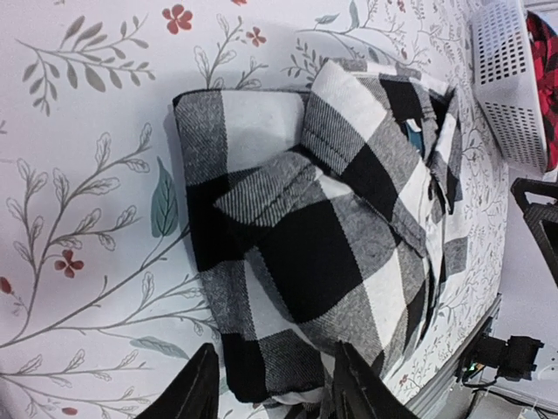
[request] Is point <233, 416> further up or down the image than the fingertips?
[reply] down
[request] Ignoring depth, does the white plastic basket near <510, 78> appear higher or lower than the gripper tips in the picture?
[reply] higher
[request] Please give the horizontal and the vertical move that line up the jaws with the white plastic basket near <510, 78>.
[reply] right 316 millimeters / up 116 millimeters
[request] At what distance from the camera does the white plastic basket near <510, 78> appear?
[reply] roughly 290 millimeters
